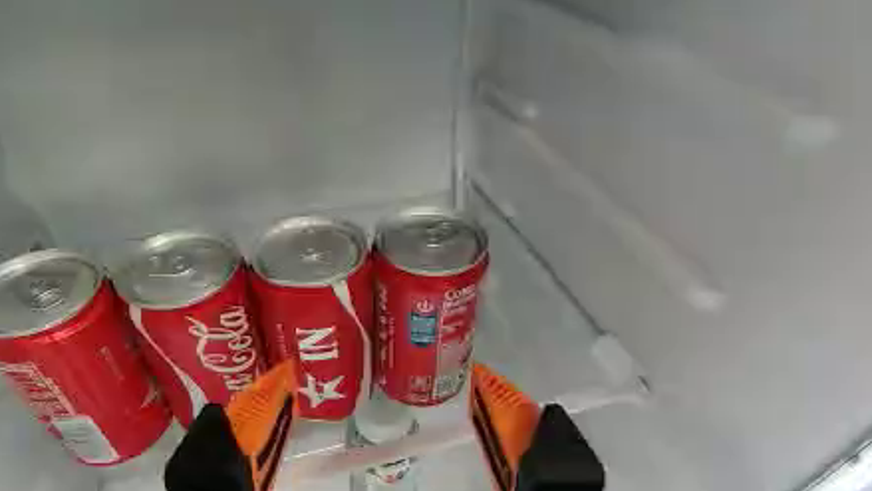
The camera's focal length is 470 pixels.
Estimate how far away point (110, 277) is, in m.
0.208
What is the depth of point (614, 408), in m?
0.325
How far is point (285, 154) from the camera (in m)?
0.408
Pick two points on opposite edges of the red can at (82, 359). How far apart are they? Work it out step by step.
Real span ~ 10.9 cm
Endpoints: (0, 264), (153, 442)
Span in pixels = sqrt((153 - 0)**2 + (442 - 264)**2) = 235 px
